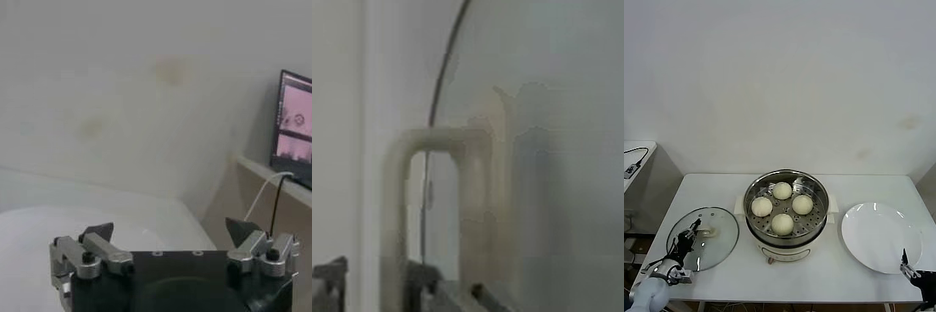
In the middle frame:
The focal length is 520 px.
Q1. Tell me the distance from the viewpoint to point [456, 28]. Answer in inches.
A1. 12 inches

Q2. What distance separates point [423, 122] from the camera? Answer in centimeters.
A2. 37 centimeters

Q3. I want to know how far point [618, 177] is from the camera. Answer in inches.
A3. 7 inches

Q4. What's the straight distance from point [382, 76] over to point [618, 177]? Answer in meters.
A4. 0.32 meters

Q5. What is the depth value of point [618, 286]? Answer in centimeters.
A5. 19 centimeters

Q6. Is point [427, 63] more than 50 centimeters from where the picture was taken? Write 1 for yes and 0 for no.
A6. 0

